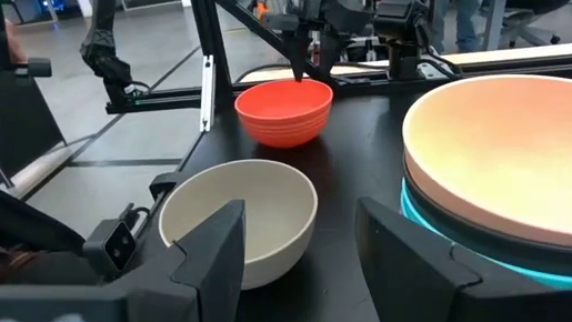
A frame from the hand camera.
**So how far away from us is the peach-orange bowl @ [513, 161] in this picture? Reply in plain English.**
Somewhere near 0.256 m.

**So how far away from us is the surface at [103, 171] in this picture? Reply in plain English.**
Somewhere near 2.160 m.

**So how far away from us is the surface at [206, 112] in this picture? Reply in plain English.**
Somewhere near 0.664 m.

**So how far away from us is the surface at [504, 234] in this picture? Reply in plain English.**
Somewhere near 0.172 m.

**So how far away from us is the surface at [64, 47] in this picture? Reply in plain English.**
Somewhere near 5.124 m.

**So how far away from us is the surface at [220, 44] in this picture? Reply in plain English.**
Somewhere near 0.682 m.

